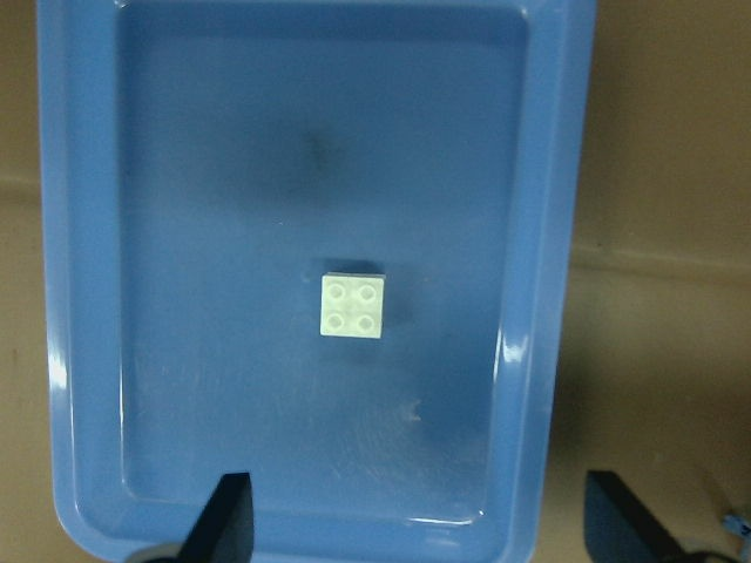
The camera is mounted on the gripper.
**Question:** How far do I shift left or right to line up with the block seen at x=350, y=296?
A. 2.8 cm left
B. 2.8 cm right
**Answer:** A. 2.8 cm left

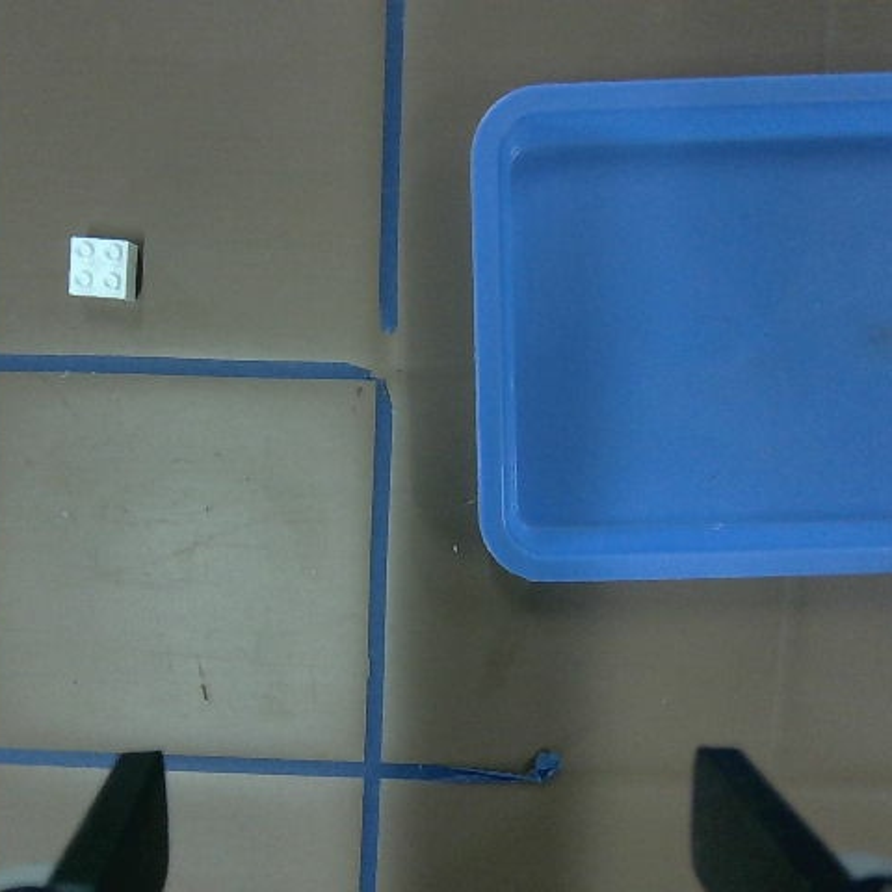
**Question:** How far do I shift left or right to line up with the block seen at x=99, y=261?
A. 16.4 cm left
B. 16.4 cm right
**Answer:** A. 16.4 cm left

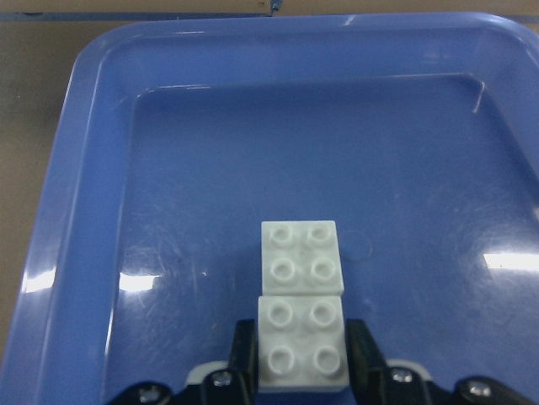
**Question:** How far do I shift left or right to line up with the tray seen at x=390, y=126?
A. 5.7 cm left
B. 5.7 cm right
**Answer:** B. 5.7 cm right

